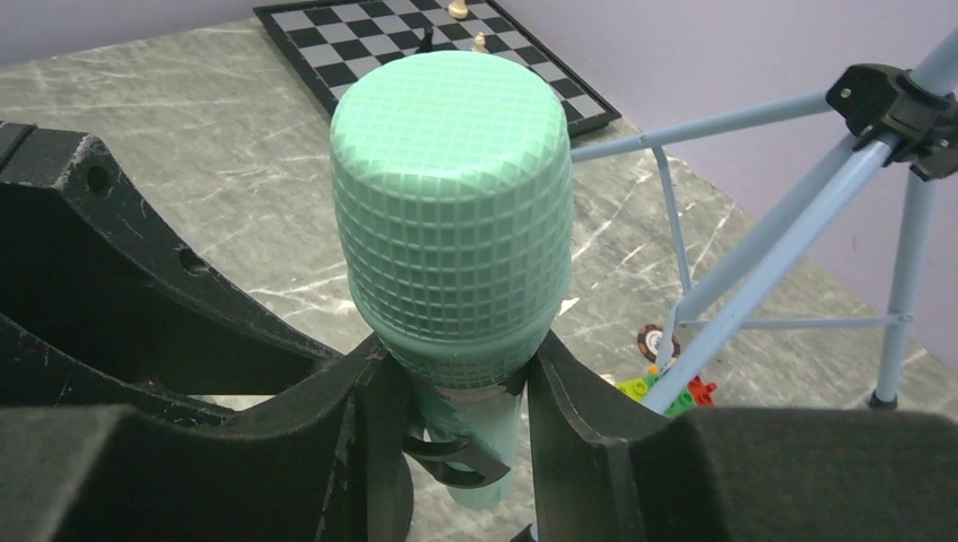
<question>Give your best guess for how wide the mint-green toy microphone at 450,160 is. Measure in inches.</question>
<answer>1.5 inches, roughly.</answer>
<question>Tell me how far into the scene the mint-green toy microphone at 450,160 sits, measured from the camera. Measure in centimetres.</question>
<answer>It's 6.8 centimetres away.</answer>
